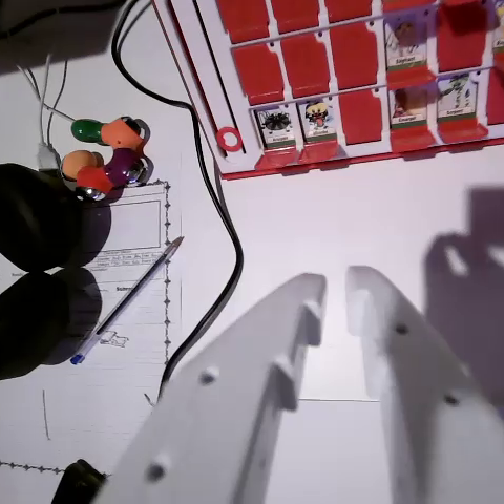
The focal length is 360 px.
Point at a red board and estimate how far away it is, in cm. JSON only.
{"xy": [353, 39], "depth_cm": 22.3}
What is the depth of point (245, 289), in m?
0.29
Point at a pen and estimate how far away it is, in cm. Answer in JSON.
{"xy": [171, 249], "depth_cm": 30.4}
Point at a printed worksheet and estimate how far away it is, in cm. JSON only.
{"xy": [57, 415], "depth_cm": 31.4}
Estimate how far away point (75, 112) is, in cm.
34.6
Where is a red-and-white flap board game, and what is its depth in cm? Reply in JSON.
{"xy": [301, 84], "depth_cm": 24.3}
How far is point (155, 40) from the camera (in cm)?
33.4
